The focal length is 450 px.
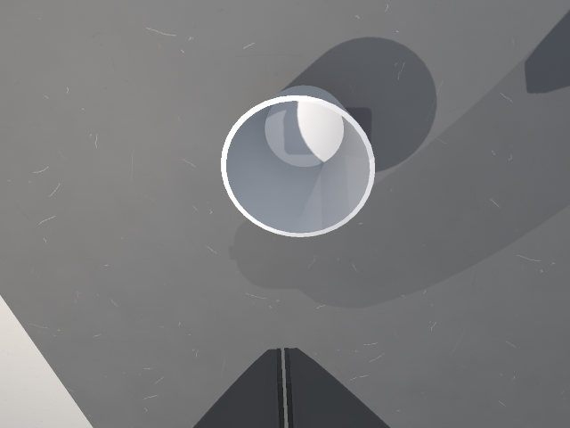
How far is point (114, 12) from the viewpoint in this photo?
1.004 feet

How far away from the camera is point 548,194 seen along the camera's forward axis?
0.342 metres

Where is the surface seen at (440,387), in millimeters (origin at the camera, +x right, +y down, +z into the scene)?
(157, 175, 456)

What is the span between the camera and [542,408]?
0.457 metres

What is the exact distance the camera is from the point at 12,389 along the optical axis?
4.978 ft

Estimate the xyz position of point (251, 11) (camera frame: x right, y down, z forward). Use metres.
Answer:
(-0.022, -0.134, 0.298)

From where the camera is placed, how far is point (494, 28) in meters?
0.289

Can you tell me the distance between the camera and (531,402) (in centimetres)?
45.4

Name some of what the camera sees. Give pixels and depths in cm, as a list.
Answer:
- cup (298,163): 34.4 cm

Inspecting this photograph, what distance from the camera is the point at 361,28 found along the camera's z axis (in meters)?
0.297

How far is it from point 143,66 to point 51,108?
8.5cm

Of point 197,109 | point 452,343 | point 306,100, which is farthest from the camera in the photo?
point 452,343

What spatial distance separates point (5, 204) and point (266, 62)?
264 mm

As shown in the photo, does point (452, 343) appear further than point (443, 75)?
Yes

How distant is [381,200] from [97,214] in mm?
242

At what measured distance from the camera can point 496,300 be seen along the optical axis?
0.396m

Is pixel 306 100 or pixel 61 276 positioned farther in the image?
pixel 61 276

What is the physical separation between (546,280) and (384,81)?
223 millimetres
